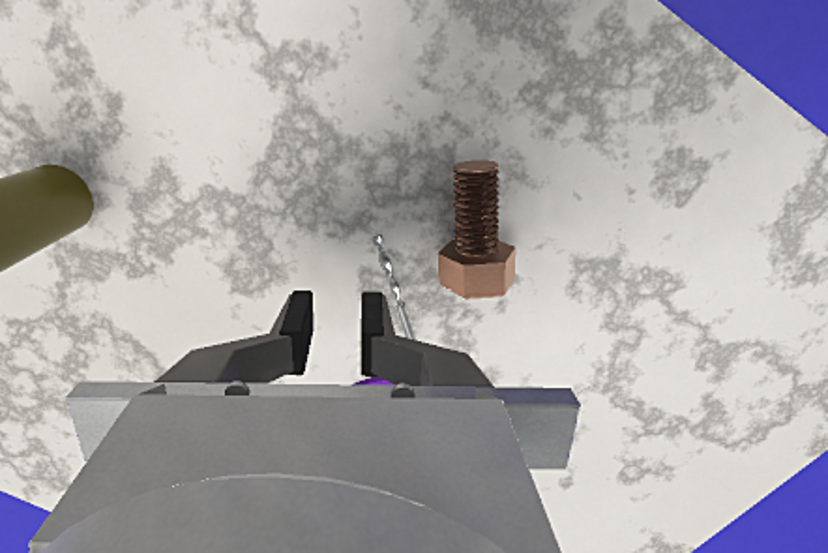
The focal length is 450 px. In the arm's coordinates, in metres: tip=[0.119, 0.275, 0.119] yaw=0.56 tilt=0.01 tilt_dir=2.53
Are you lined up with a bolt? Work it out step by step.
Bolt: at (476, 237)
Going straight down, the gripper lands at: (345, 256)
Offset right in the picture ≈ 0.047 m
Offset up in the picture ≈ 0.017 m
Picture right, in the arm's axes = (cos(yaw), sin(yaw)) = (cos(0.56), sin(0.56)) = (0.847, 0.531)
Picture up, in the arm's axes = (-sin(yaw), cos(yaw)) = (-0.531, 0.847)
Move = offset right · picture right + offset up · picture up = 0.047 · (0.847, 0.531) + 0.017 · (-0.531, 0.847) = (0.031, 0.039) m
Target = tip + move = (0.119, 0.275) + (0.031, 0.039) = (0.150, 0.314) m
Distance to move = √(0.031² + 0.039²) = 0.050 m
Lined up (within 0.02 m)? 0.050 ≥ 0.02, so no
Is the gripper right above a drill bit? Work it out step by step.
Drill bit: at (394, 289)
Going straight down, the gripper lands at: (345, 256)
Offset right in the picture ≈ 0.020 m
Offset up in the picture ≈ -0.014 m
Picture right, in the arm's axes = (cos(yaw), sin(yaw)) = (cos(0.56), sin(0.56)) = (0.847, 0.531)
Picture up, in the arm's axes = (-sin(yaw), cos(yaw)) = (-0.531, 0.847)
Move = offset right · picture right + offset up · picture up = 0.020 · (0.847, 0.531) + (-0.014) · (-0.531, 0.847) = (0.024, -0.001) m
Target = tip + move = (0.119, 0.275) + (0.024, -0.001) = (0.143, 0.274) m
Distance to move = √(0.024² + (-0.001)²) = 0.024 m
Lined up (within 0.02 m)? 0.024 ≥ 0.02, so no
